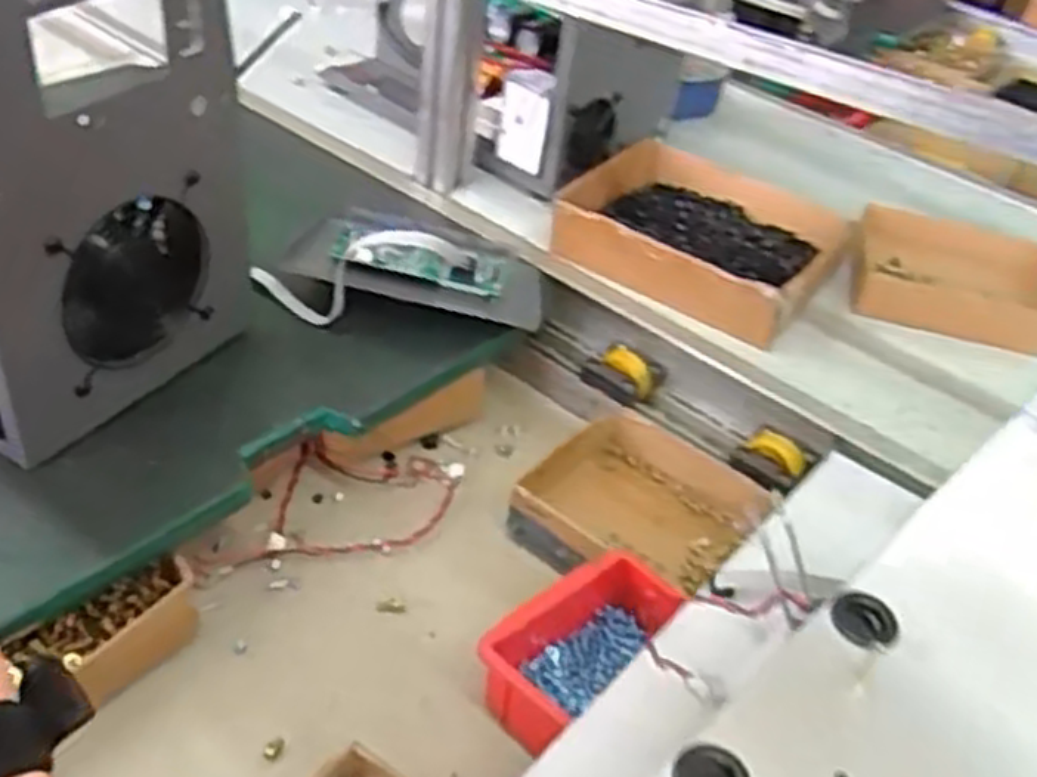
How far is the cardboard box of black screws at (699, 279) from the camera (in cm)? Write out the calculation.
Endpoints: (570, 182), (815, 292)
Physical size ≈ 24.2 cm
Size in the image = √((815 − 570)² + (292 − 182)²) = 269 px
Focal length ≈ 1060 px
Depth = focal length × physical size ÷ size in the image = 1060 × 24.2 ÷ 269 = 95.4 cm
